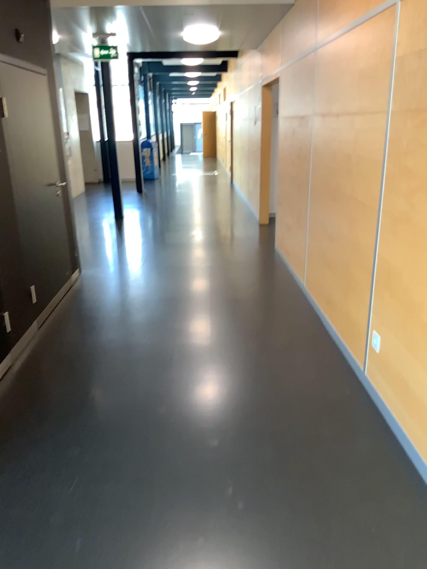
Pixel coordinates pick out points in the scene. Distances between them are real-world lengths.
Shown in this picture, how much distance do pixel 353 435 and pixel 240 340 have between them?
50.5 inches

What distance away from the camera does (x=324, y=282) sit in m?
3.66

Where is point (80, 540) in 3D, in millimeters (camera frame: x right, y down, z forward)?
(-518, 1025, 1841)

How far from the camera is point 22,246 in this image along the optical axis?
3408 mm

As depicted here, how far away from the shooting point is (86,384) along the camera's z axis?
9.72 feet

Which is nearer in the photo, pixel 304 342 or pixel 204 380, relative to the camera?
pixel 204 380

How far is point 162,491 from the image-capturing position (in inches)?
82.0

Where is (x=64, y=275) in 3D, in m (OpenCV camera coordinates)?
(-1.41, -0.03, 4.49)

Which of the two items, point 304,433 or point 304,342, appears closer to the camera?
point 304,433

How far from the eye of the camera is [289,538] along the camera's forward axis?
184cm

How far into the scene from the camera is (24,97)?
11.2ft

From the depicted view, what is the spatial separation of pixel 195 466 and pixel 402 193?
163 centimetres

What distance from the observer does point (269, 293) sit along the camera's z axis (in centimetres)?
452

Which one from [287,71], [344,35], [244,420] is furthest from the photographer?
[287,71]

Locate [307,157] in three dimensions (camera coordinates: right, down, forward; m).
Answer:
(0.82, -1.05, 4.11)

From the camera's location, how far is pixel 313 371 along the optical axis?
121 inches

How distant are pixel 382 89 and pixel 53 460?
8.09ft

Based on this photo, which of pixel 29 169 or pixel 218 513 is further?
pixel 29 169

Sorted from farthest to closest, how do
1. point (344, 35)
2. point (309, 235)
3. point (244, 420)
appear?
point (309, 235) > point (344, 35) > point (244, 420)

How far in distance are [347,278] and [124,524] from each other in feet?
6.51

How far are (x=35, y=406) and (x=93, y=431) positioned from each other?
47 cm

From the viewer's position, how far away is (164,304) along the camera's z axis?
425 centimetres

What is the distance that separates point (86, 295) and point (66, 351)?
3.79 feet
